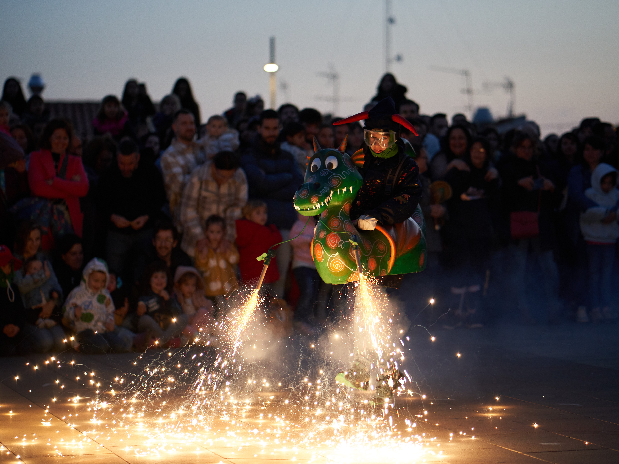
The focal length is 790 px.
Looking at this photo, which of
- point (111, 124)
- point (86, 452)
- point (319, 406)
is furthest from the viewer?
point (111, 124)

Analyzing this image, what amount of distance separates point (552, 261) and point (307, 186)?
615 cm

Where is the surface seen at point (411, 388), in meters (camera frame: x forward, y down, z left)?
(6.35, 1.26, -0.82)

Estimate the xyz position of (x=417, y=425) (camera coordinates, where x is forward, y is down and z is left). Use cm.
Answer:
(512, 126, -70)

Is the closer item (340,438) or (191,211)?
(340,438)

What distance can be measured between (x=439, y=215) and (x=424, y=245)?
4.21m

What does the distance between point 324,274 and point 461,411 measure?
1.40 m

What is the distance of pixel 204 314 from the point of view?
8.39 m

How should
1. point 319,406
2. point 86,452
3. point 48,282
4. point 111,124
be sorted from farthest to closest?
point 111,124, point 48,282, point 319,406, point 86,452

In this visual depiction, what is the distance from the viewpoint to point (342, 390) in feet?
19.5

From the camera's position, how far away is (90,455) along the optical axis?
4.33m

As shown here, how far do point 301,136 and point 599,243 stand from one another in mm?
4254

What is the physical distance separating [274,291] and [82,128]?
20723 mm

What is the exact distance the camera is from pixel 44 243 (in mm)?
8407

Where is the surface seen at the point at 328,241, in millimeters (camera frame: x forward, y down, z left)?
(5210, 60, -124)

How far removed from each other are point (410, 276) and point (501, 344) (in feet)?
4.94

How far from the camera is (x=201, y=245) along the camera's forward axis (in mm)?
8754

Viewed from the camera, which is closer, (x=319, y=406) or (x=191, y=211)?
(x=319, y=406)

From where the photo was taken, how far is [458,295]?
982cm

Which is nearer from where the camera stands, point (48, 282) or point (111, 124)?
point (48, 282)

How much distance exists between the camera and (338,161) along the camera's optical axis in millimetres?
5275

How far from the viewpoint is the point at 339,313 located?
5.94m

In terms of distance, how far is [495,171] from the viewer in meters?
9.89
